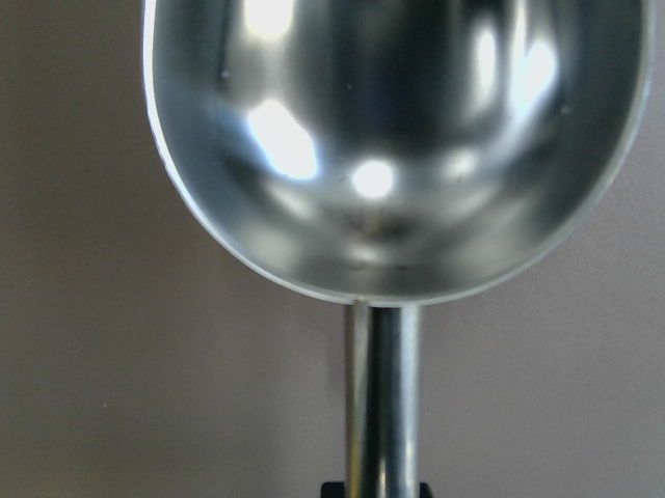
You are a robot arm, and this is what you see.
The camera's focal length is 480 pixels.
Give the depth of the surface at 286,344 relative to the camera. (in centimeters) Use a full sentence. In this image, the depth of the surface at 286,344 is roughly 18.7 centimetres.
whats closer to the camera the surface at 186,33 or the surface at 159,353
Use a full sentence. Of the surface at 159,353 and the surface at 186,33, the one nearer the lens is the surface at 186,33.
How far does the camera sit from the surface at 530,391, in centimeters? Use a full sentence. The surface at 530,391 sits 19.1 centimetres from the camera.
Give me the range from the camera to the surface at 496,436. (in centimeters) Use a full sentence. From where the picture was taken, the surface at 496,436 is about 19.6 centimetres away.
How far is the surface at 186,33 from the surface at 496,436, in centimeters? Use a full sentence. The vector from the surface at 186,33 to the surface at 496,436 has a length of 18.3 centimetres.
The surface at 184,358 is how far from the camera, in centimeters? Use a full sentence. Seen from the camera, the surface at 184,358 lies at a depth of 18.9 centimetres.
